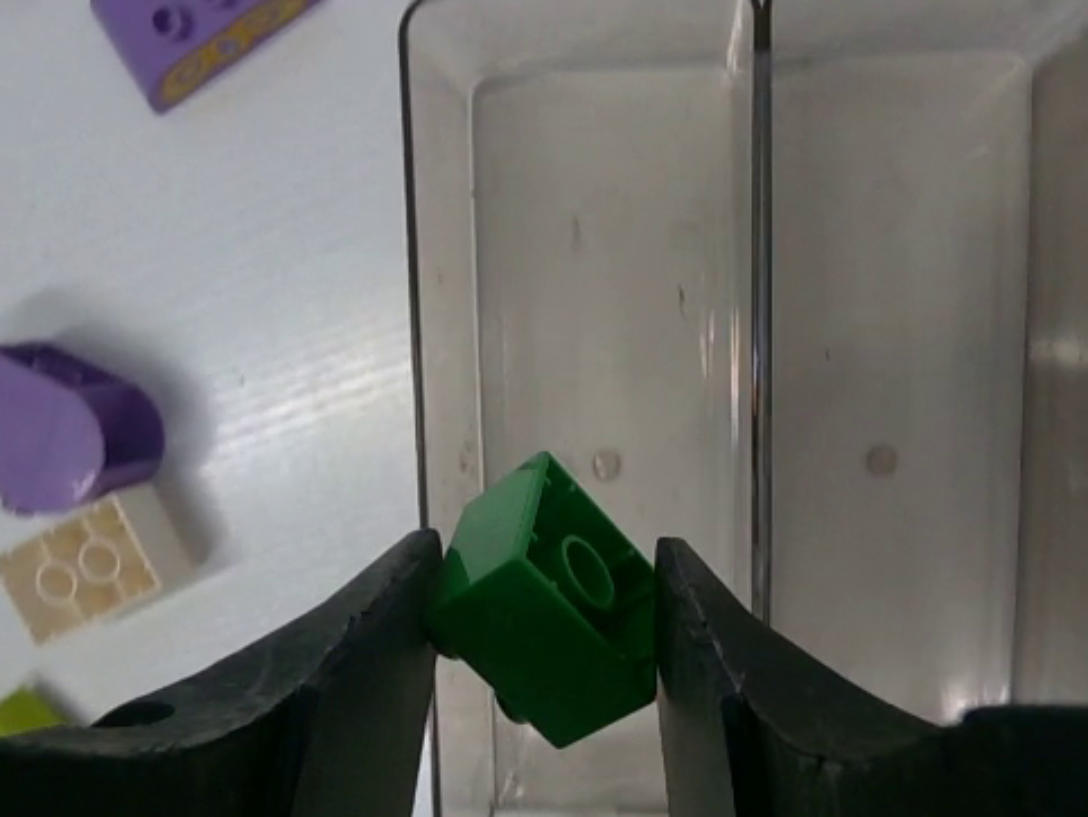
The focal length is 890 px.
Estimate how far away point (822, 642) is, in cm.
26.1
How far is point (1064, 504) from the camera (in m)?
0.224
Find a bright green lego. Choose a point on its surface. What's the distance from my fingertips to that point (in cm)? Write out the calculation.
Where the fingertips would meet: at (545, 556), depth ≈ 14.9 cm
Bright green lego: at (542, 603), depth ≈ 12.7 cm
Forward = object depth − fingertip depth = 12.7 − 14.9 = -2.2 cm
Right of the fingertips ≈ 0.0 cm
Down from the fingertips ≈ 0.4 cm
Distance = √(forward² + right² + down²) = √((-2.2)² + 0.0² + 0.4²) = 2.2 cm
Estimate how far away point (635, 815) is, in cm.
27.2
